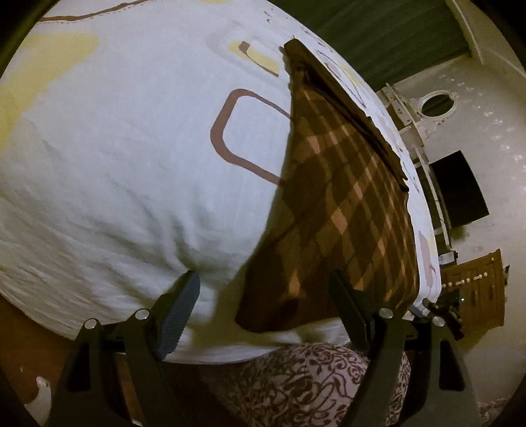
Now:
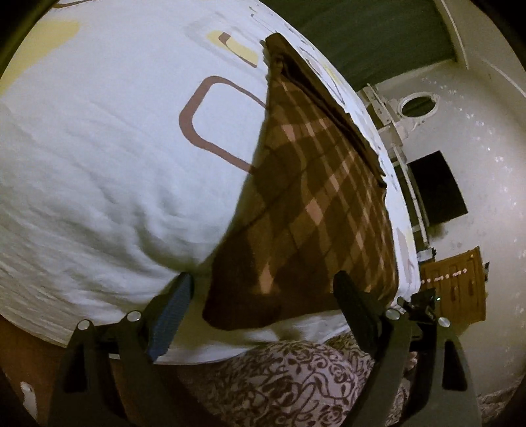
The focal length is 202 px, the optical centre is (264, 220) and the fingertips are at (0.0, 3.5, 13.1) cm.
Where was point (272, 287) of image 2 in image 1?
[299, 293]
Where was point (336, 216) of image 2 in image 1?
[359, 225]
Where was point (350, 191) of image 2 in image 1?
[373, 198]
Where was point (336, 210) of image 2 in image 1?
[359, 218]
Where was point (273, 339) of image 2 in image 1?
[297, 341]
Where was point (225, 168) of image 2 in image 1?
[256, 183]
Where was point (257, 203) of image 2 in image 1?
[287, 216]
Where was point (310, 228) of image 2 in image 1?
[334, 237]
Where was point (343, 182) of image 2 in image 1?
[366, 190]
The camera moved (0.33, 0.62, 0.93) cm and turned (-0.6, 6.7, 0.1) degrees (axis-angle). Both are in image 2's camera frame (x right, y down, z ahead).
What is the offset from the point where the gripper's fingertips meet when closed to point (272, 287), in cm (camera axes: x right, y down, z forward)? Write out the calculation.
Same point in image 1: (299, 293)
Lens distortion: small
With the camera's turn undone = (299, 293) rotated by (0.6, -6.7, -0.1) degrees = (275, 290)
Parallax in x = 275 - 272 = 3 px, too small to triangulate
Depth by eye ≈ 11.9 cm
Right of the camera ≈ 0.5 cm
Down from the camera ≈ 4.1 cm
Offset = (right, down, depth) - fingertips = (0.5, 4.1, 11.9) - (0.0, 3.5, 13.1) = (0.5, 0.6, -1.2) cm
Would closing now pinch that exact spot? yes
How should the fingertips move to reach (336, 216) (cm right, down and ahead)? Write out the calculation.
Same point in image 1: (359, 225)
Lens distortion: small
With the camera's turn undone = (359, 225) rotated by (0.6, -6.7, -0.1) degrees = (332, 223)
Parallax in y = 223 - 216 = 7 px, too small to triangulate
Depth by eye ≈ 19.4 cm
Right of the camera ≈ 7.2 cm
Down from the camera ≈ -0.4 cm
Offset = (right, down, depth) - fingertips = (7.2, -0.4, 19.4) - (0.0, 3.5, 13.1) = (7.2, -3.9, 6.3) cm
Would closing now pinch that exact spot? no
